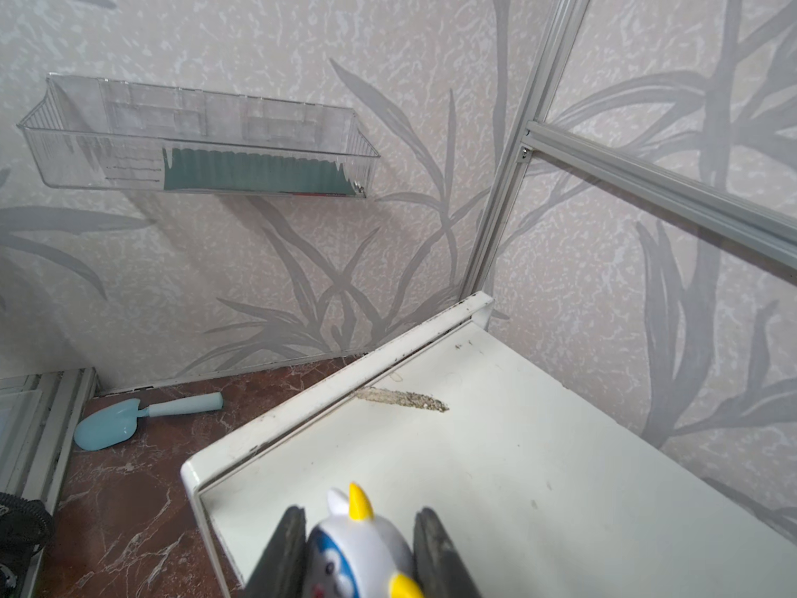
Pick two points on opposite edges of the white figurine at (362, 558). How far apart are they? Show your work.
Real size ≈ 2.5 cm
Edge pixels: (307, 558), (412, 558)
Apparent size = 412 - 307 = 105 px
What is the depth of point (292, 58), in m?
0.450
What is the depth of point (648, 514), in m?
0.164
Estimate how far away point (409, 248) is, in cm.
68.1
